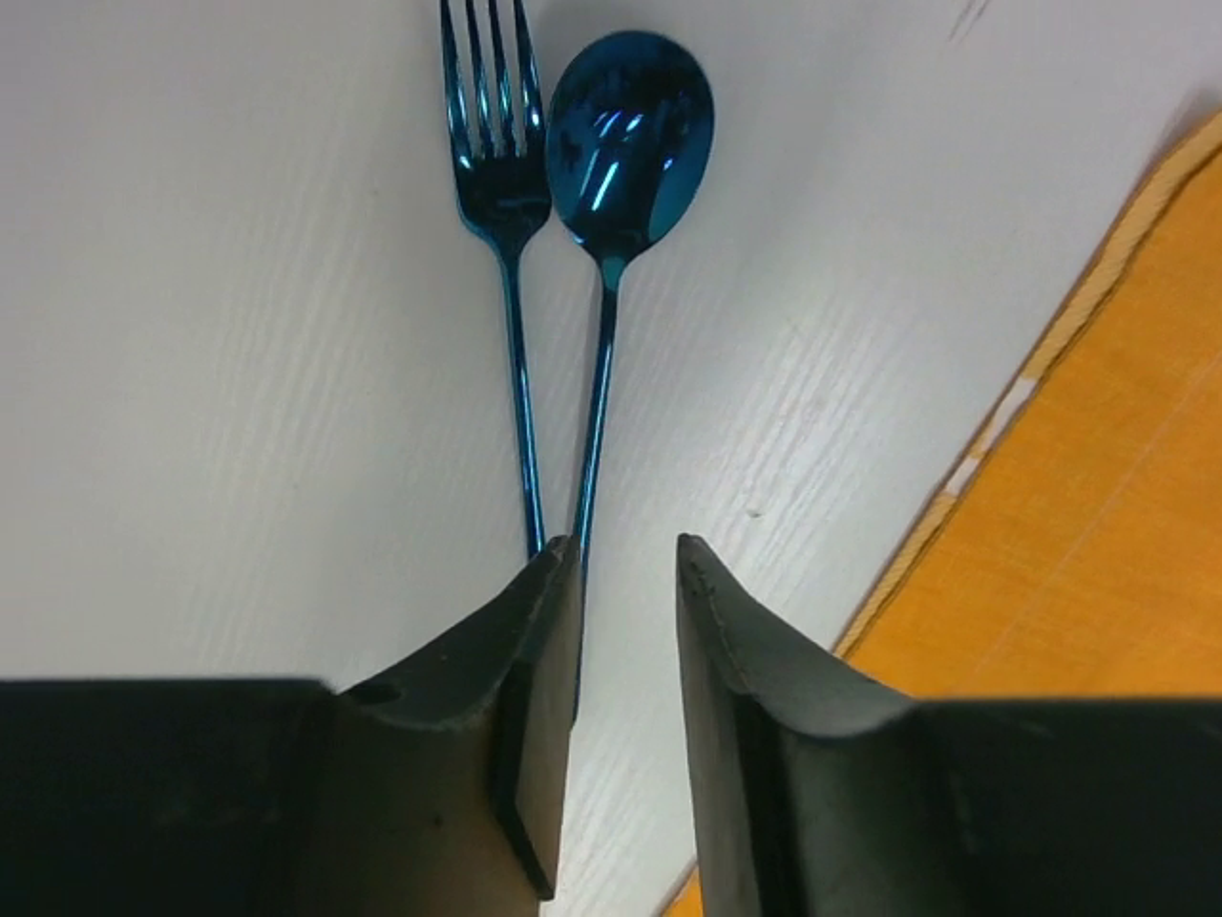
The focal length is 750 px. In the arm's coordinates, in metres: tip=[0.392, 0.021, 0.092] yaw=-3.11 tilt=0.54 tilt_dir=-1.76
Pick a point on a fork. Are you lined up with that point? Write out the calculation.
Fork: at (499, 170)
Going straight down, the gripper lands at: (597, 441)
Error right in the image ≈ -0.023 m
Error up in the image ≈ 0.074 m
Image right, in the arm's axes = (cos(yaw), sin(yaw)) = (cos(-3.11), sin(-3.11)) = (-1.000, -0.032)
Image up, in the arm's axes = (-sin(yaw), cos(yaw)) = (0.032, -1.000)
Move = error right × image right + error up × image up = -0.023 × (-1.000, -0.032) + 0.074 × (0.032, -1.000) = (0.025, -0.073) m
New position = tip + move = (0.392, 0.021) + (0.025, -0.073) = (0.417, -0.052) m
Length of the move = √(0.025² + (-0.073)²) = 0.077 m
Lined up (within 0.02 m)? 0.077 ≥ 0.02, so no
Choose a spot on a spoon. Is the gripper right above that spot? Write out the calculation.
Spoon: at (631, 138)
Going straight down, the gripper lands at: (597, 441)
Error right in the image ≈ 0.010 m
Error up in the image ≈ 0.081 m
Image right, in the arm's axes = (cos(yaw), sin(yaw)) = (cos(-3.11), sin(-3.11)) = (-1.000, -0.032)
Image up, in the arm's axes = (-sin(yaw), cos(yaw)) = (0.032, -1.000)
Move = error right × image right + error up × image up = 0.010 × (-1.000, -0.032) + 0.081 × (0.032, -1.000) = (-0.007, -0.081) m
New position = tip + move = (0.392, 0.021) + (-0.007, -0.081) = (0.385, -0.060) m
Length of the move = √((-0.007)² + (-0.081)²) = 0.081 m
Lined up (within 0.02 m)? 0.081 ≥ 0.02, so no
